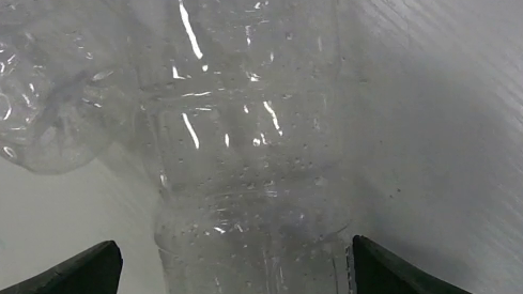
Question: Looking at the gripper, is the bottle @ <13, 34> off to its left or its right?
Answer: left

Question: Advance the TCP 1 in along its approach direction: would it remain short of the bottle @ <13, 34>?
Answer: yes

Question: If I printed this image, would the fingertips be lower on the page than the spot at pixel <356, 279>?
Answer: no

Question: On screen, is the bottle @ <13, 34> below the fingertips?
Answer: no

